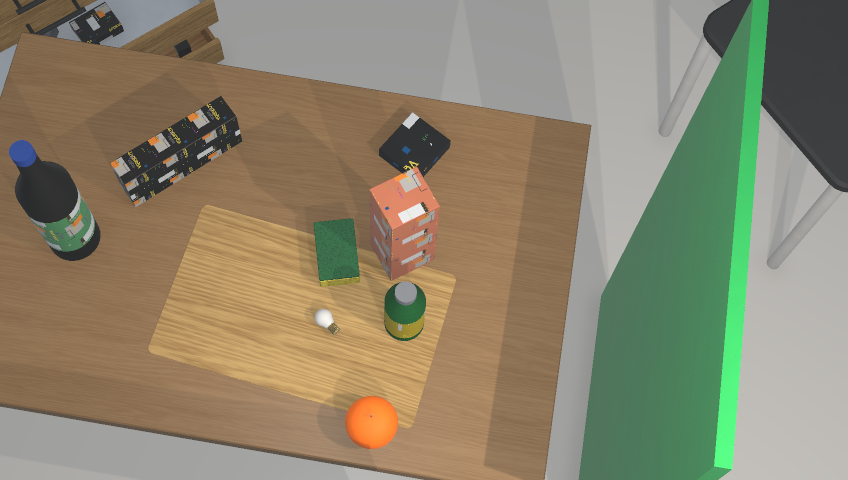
What's the camera depth reading for the box located at (414, 146) in m? A rough figure will do. Return JSON. Answer: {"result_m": 1.9}
How far is the bottle located at (404, 311) from where the picture was taken in m? A rough figure will do. Return JSON. Answer: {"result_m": 1.7}
Which is farther from the spot the photo was taken from, the point at (780, 222) or the bulb located at (326, 321)? Return JSON. Answer: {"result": "point at (780, 222)"}
I'm wondering how far the box located at (414, 146) is from the bottle located at (404, 311). Report lengths in m. A rough figure will do. Return JSON. Answer: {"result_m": 0.3}
I'd like the distance from the camera to the point at (327, 263). Report lengths in m. A rough figure will do. Return JSON. Answer: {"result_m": 1.8}
Can you tell how far the point at (623, 67) is from the camera in m? A rough figure will do. Return JSON. Answer: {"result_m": 2.9}
